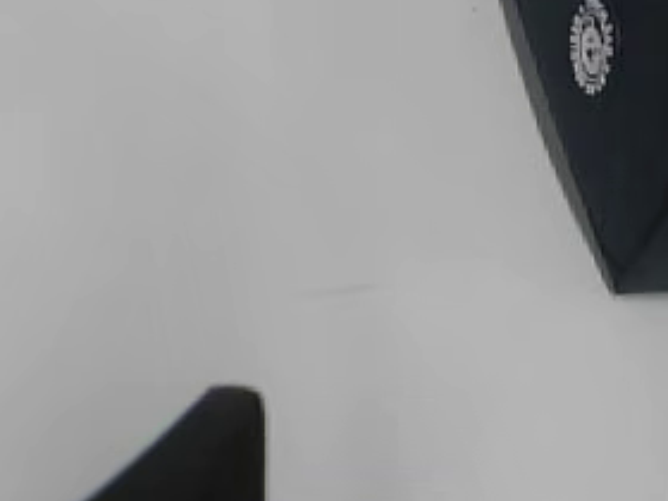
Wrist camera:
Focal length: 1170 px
What is the depth value of the surface at <258, 94>?
45.6 cm
Tell me the distance between the camera and the surface at <487, 382>.
37.9 cm
How far from the camera would you say the surface at <335, 382> is?
38.5 cm
Distance from the surface at <172, 211> to the surface at <258, 94>?
6.1 cm
Any idea how far the surface at <335, 382> is from the surface at <585, 289>?
9.0 cm
Report the point-to-point distance between the surface at <650, 53> and the surface at <487, 382>.
11.7 cm
